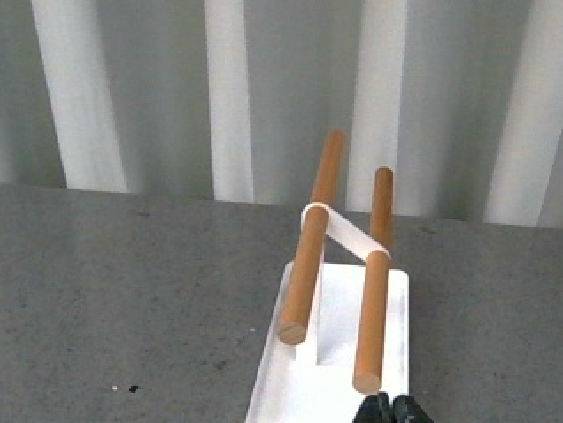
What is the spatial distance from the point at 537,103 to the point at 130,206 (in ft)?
1.39

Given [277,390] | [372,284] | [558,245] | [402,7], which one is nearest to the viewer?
[372,284]

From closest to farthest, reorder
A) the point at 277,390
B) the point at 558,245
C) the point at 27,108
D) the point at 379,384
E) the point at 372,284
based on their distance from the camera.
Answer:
the point at 379,384
the point at 372,284
the point at 277,390
the point at 558,245
the point at 27,108

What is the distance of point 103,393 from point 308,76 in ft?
1.21

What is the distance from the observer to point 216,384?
51.4cm

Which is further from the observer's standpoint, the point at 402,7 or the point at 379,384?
the point at 402,7

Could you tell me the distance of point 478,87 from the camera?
691 mm

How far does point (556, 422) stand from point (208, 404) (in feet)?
0.82

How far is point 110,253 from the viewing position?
675 mm

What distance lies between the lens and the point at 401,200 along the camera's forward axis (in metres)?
0.73

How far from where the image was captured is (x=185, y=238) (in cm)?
70.2

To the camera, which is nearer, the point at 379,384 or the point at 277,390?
the point at 379,384

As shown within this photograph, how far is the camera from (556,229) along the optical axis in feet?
2.41

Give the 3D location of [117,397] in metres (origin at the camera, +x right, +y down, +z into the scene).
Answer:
(-0.117, 0.134, 0.503)

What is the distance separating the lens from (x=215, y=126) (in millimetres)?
724

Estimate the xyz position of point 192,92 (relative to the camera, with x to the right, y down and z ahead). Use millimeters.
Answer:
(-89, -118, 731)

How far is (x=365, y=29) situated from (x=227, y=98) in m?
0.15

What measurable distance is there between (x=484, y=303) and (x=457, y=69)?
0.727 ft

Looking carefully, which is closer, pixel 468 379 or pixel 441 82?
pixel 468 379

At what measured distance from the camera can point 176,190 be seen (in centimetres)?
80.0

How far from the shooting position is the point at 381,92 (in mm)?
674

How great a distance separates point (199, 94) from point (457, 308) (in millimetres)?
334

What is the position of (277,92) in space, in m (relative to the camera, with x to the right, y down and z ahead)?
(-0.003, -0.114, 0.700)
